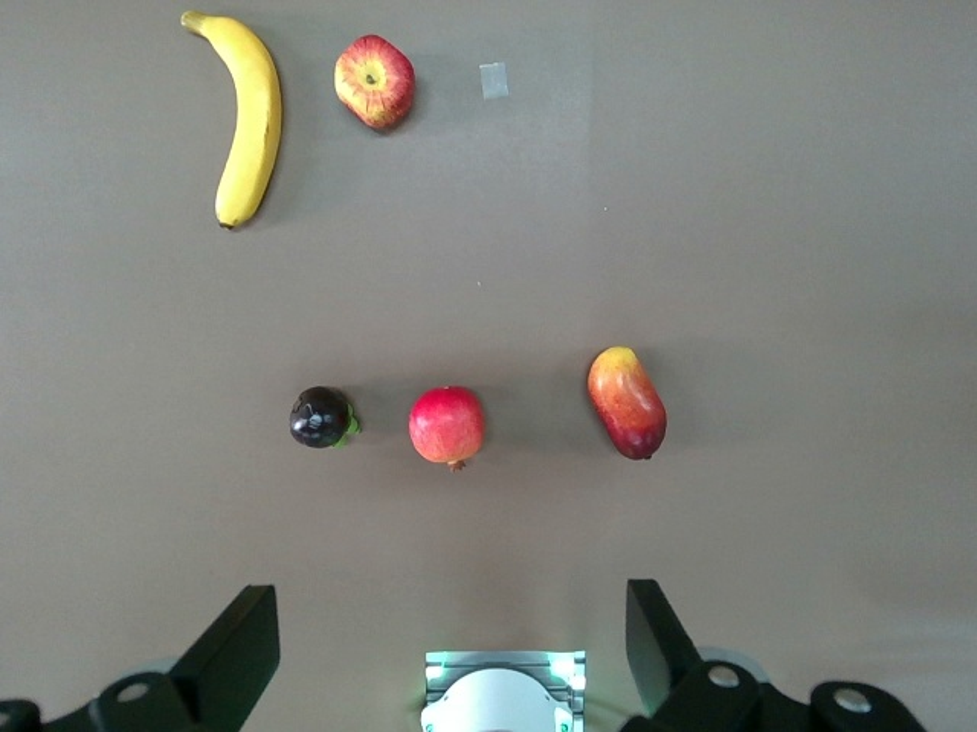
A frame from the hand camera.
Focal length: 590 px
[request] Imagine arms parked at each side of the frame. Which arm, right or left, would need to stretch less to reach the long yellow banana?
[reply] left
[request] For someone facing the lens head-on, which arm, right or left, could reach the long yellow banana without crossing their body?
[reply] right
